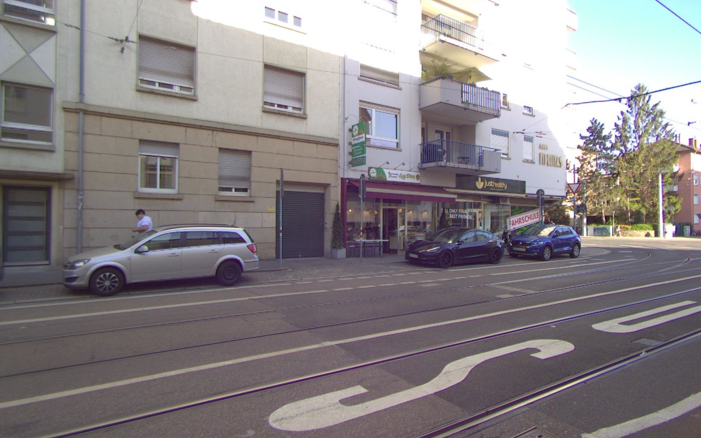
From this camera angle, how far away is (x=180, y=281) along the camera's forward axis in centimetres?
1023

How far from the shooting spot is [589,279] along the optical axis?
1015 centimetres

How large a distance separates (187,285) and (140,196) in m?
4.44

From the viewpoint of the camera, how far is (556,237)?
1831 cm

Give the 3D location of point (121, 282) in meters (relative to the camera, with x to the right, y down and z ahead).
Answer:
(-5.71, 1.51, 9.98)

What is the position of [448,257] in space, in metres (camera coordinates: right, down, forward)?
(3.64, 1.38, 14.80)

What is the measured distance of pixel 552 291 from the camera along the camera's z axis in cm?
831

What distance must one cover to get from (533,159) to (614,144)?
39.0 metres

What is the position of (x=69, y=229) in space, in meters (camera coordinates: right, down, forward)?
(-8.20, 0.29, 11.70)

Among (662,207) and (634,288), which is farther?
(662,207)

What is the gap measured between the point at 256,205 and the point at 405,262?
19.4 ft

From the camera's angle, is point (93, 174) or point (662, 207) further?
point (662, 207)

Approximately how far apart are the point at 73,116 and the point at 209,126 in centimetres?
387

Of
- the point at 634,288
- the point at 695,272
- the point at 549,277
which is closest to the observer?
the point at 634,288

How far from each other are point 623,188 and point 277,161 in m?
58.8

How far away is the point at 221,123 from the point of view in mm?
13934

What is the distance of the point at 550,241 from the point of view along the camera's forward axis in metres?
18.1

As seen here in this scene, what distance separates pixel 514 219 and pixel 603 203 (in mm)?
38858

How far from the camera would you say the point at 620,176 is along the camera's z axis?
5240 cm

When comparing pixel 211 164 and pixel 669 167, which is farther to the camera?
pixel 669 167

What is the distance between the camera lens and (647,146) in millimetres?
53832

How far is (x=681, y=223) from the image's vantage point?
55.2 m

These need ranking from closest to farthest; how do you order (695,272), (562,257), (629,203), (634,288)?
(634,288) < (695,272) < (562,257) < (629,203)
